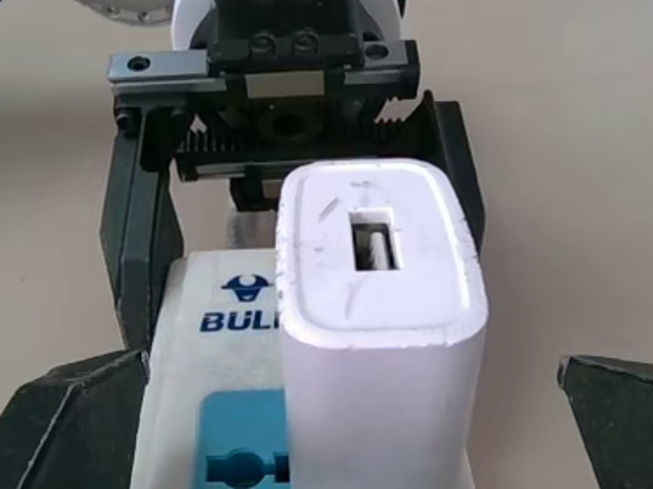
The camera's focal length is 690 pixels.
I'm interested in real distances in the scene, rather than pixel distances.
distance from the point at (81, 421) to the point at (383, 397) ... 4 centimeters
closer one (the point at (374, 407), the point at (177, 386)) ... The point at (374, 407)
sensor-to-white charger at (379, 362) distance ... 9 centimeters
